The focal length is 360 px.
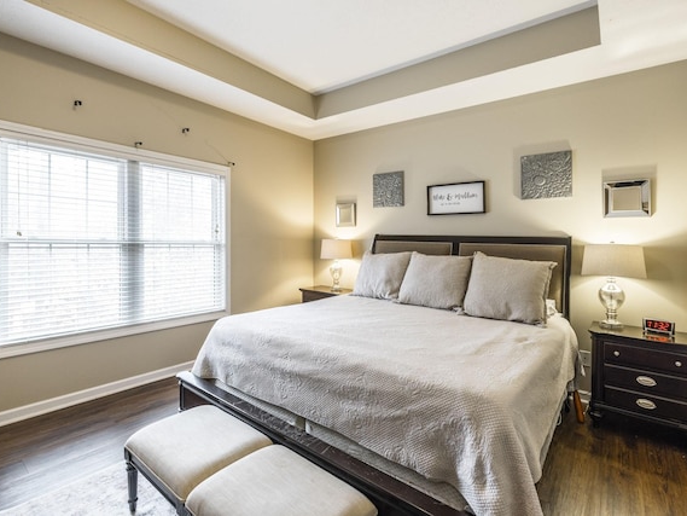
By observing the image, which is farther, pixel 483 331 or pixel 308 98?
pixel 308 98

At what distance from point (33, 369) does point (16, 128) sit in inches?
67.7

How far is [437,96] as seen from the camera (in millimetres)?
3325

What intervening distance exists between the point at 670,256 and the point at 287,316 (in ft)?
9.36

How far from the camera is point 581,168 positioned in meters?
2.97

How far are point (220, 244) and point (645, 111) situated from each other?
3918mm

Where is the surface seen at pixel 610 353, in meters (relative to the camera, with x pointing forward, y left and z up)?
(2.48, -1.85, -0.66)

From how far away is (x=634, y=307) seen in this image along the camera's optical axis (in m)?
2.77

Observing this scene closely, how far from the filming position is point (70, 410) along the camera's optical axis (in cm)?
279

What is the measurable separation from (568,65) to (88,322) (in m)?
4.25

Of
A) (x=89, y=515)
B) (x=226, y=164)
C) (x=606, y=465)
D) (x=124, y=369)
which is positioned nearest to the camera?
(x=89, y=515)

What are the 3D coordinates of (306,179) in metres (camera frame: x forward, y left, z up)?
(4.81, 0.50, 1.04)

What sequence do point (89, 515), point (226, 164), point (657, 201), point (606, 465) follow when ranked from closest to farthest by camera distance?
point (89, 515)
point (606, 465)
point (657, 201)
point (226, 164)

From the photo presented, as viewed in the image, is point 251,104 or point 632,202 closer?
point 632,202

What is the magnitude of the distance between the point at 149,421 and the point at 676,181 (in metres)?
4.22

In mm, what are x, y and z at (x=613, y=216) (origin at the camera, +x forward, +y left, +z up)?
(2828, -2144, 325)

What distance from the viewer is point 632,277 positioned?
2479mm

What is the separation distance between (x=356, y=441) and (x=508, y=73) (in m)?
2.87

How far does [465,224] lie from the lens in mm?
3637

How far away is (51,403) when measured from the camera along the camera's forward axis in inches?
109

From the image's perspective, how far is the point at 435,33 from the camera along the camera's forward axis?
2.78 metres

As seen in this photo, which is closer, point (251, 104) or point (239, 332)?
point (239, 332)

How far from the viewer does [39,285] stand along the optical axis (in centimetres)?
271
